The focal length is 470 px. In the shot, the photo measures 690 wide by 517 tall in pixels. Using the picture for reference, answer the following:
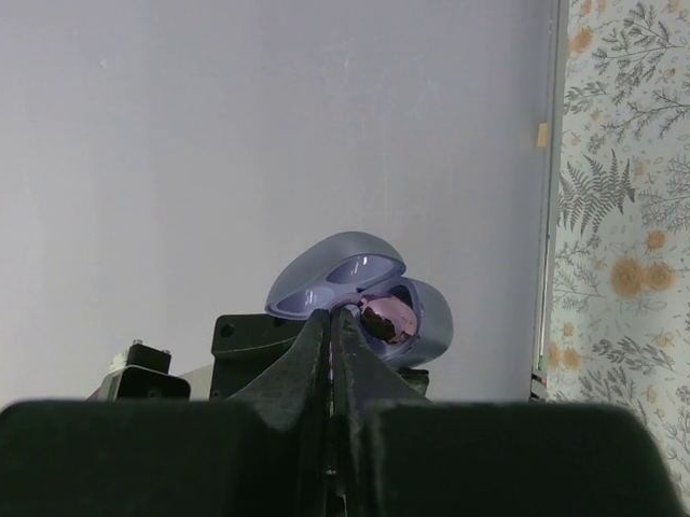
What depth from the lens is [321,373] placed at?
94 millimetres

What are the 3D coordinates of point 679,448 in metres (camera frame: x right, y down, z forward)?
(0.339, 0.193, 0.473)

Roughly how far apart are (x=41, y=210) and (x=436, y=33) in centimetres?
57.4

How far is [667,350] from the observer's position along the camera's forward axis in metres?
0.485

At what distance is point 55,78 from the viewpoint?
551 mm

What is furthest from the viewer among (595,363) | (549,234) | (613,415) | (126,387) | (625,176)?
(549,234)

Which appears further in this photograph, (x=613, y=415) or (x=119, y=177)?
(x=119, y=177)

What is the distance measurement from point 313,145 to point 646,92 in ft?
1.282

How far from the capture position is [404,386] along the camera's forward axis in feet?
0.275

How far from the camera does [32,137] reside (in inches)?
21.76

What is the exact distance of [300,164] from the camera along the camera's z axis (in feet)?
2.079

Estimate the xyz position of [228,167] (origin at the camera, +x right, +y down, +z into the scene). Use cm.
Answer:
(-15.4, -11.9, 61.0)

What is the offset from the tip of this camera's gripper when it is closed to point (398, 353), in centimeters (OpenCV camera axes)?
(2.1, 1.1, 0.3)

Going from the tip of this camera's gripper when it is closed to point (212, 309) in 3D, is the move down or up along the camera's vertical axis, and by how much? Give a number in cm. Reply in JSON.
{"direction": "down", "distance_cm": 4.9}

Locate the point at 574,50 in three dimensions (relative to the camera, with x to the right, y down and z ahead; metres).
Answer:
(0.294, -0.268, 0.604)

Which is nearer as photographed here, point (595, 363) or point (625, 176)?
point (625, 176)

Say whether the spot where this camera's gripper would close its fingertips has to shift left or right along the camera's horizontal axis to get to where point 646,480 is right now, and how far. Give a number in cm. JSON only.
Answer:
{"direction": "right", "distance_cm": 2.4}

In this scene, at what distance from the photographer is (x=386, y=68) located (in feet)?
2.129

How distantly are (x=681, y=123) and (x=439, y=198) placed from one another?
0.992 ft

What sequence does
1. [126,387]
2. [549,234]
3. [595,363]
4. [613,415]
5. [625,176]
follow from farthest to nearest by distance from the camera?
[549,234] > [595,363] > [625,176] > [126,387] > [613,415]

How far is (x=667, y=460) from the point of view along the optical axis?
0.485 meters

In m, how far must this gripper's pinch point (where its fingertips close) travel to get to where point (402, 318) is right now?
0.022

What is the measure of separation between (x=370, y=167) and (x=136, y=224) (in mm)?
322

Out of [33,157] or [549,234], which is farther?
[549,234]

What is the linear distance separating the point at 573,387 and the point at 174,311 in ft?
1.763

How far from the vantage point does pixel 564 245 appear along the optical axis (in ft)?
2.057
